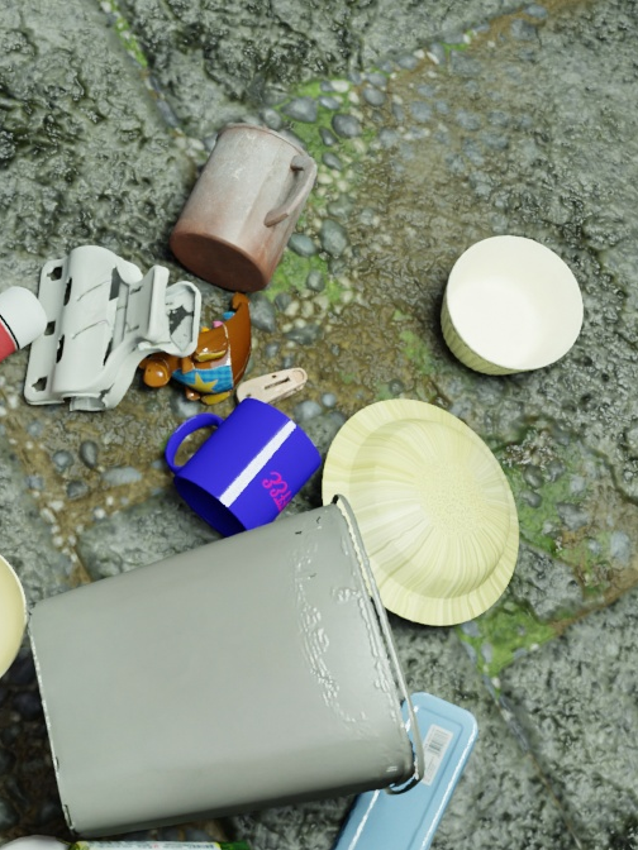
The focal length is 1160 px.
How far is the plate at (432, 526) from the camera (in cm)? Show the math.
Edges: (419, 400), (419, 623)
Physical span ≈ 17.2 cm
Apparent span = 623 - 400 = 223 px
Distance = focal length · physical span / apparent span = 1160 · 17.2 / 223 = 89.5 cm
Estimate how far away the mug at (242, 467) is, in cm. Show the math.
Edges: (191, 509), (286, 415)
Physical span ≈ 10.3 cm
Apparent span = √((286 - 191)² + (509 - 415)²) = 134 px
Distance = focal length · physical span / apparent span = 1160 · 10.3 / 134 = 89.2 cm
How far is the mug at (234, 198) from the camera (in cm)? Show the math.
Edges: (278, 132), (209, 282)
Physical span ≈ 13.2 cm
Apparent span = √((278 - 209)² + (282 - 132)²) = 165 px
Distance = focal length · physical span / apparent span = 1160 · 13.2 / 165 = 92.8 cm
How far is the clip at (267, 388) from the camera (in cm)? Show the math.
Edges: (236, 398), (308, 378)
Physical span ≈ 6.0 cm
Apparent span = √((308 - 236)² + (398 - 378)²) = 75 px
Distance = focal length · physical span / apparent span = 1160 · 6.0 / 75 = 92.8 cm
